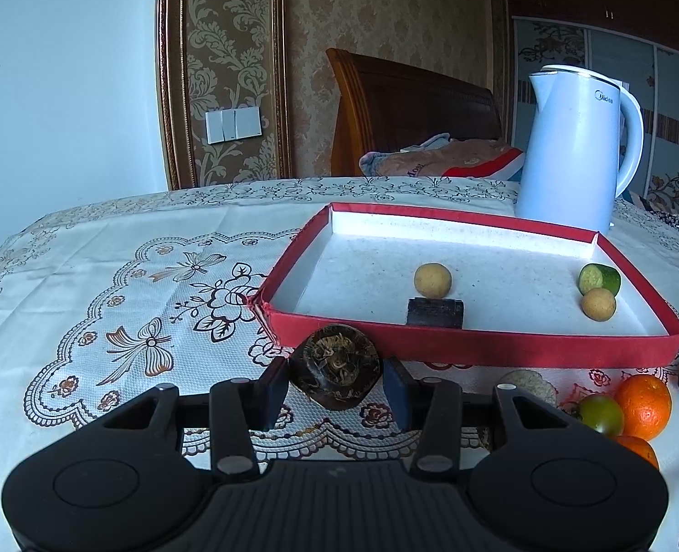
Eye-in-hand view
Operator: Answer this for the image: pixel (302, 192) closer to the camera than pixel (548, 211)? Format: JSON
Robot: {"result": false}
Operator: Give me the range from the camera to pixel (484, 92). I need it in cm. Format: JSON
Robot: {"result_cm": 210.9}
Operator: For pixel (219, 316) and pixel (74, 101), whose distance to the camera is larger? Format: JSON
Robot: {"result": "pixel (74, 101)"}
Operator: If you measured straight from pixel (74, 101) to pixel (219, 316) with a ruler, what would you get? I need it in cm. Format: JSON
Robot: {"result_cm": 78.0}
Operator: What depth does the camera see pixel (480, 39) at? I need it in cm. Format: JSON
Robot: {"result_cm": 198.3}
